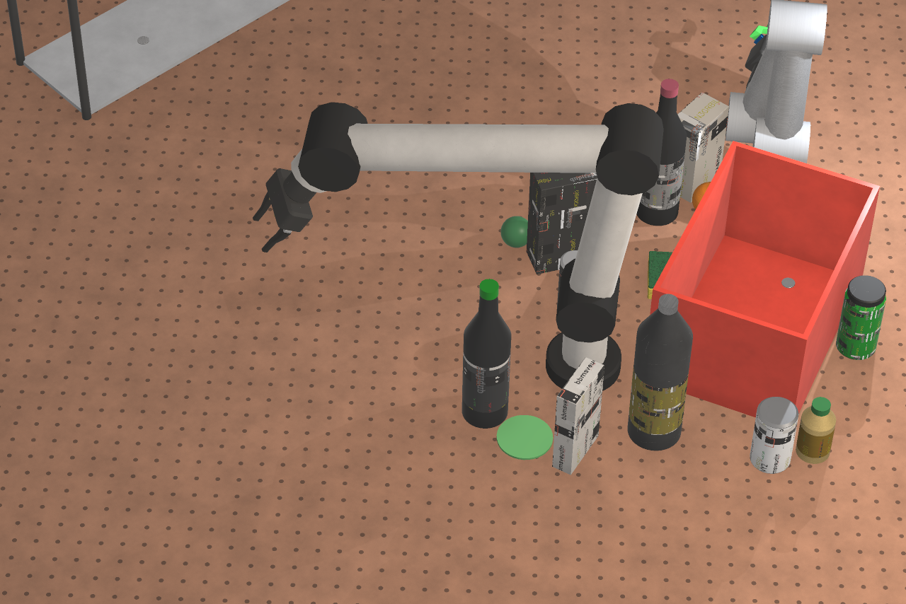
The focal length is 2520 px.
range to the can @ column 773, row 435	3.99 meters
lens-to-bottle @ column 486, row 362 distance	4.00 meters
estimated depth of the spot at pixel column 758, row 426	4.00 meters
Euclidean the spot at pixel column 893, row 300–the bottle @ column 486, row 362	0.78 meters
the spot at pixel column 730, row 363 ↔ the can @ column 773, row 435 distance	0.15 meters
estimated depth of the spot at pixel column 199, row 279	4.34 meters
measured depth of the spot at pixel column 609, row 283	4.02 meters
the spot at pixel column 80, row 42 depth from viewpoint	4.47 meters
